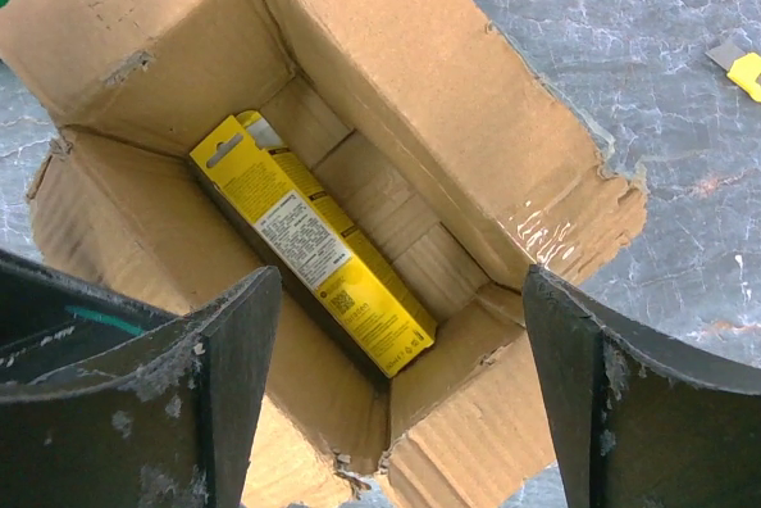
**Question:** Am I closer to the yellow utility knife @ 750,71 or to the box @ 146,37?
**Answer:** The box.

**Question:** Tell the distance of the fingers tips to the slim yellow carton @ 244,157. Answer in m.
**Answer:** Estimated at 0.191 m.

